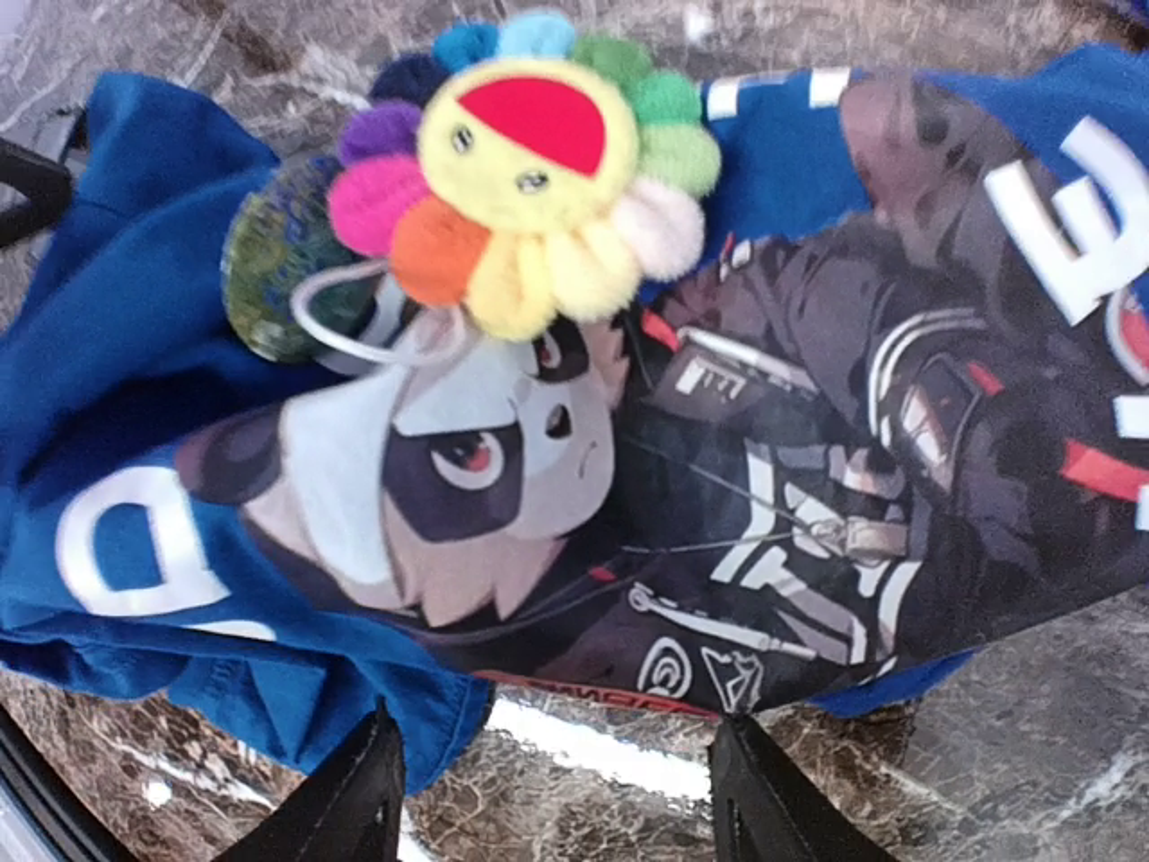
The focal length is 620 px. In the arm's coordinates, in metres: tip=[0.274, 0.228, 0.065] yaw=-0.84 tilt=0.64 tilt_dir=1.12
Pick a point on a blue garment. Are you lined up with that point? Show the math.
Blue garment: at (121, 358)
Where the gripper would land if lowered vertically: (620, 671)
Gap right in the image ~ -0.093 m
Gap up in the image ~ 0.070 m
Image right, in the arm's axes = (cos(yaw), sin(yaw)) = (cos(-0.84), sin(-0.84)) = (0.667, -0.745)
Image up, in the arm's axes = (-sin(yaw), cos(yaw)) = (0.745, 0.667)
Move = gap right * image right + gap up * image up = -0.093 * (0.667, -0.745) + 0.070 * (0.745, 0.667) = (-0.010, 0.116) m
Target = tip + move = (0.274, 0.228) + (-0.010, 0.116) = (0.264, 0.344) m
Length of the move = sqrt((-0.010)**2 + 0.116**2) = 0.116 m
Lined up (within 0.02 m)? 0.116 >= 0.02, so no
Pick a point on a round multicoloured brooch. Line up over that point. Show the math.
Round multicoloured brooch: at (521, 198)
Where the gripper would land if lowered vertically: (620, 671)
Gap right in the image ~ -0.004 m
Gap up in the image ~ 0.093 m
Image right, in the arm's axes = (cos(yaw), sin(yaw)) = (cos(-0.84), sin(-0.84)) = (0.667, -0.745)
Image up, in the arm's axes = (-sin(yaw), cos(yaw)) = (0.745, 0.667)
Move = gap right * image right + gap up * image up = -0.004 * (0.667, -0.745) + 0.093 * (0.745, 0.667) = (0.067, 0.065) m
Target = tip + move = (0.274, 0.228) + (0.067, 0.065) = (0.341, 0.293) m
Length of the move = sqrt(0.067**2 + 0.065**2) = 0.093 m
Lined up before moving (within 0.02 m)? 0.093 >= 0.02, so no
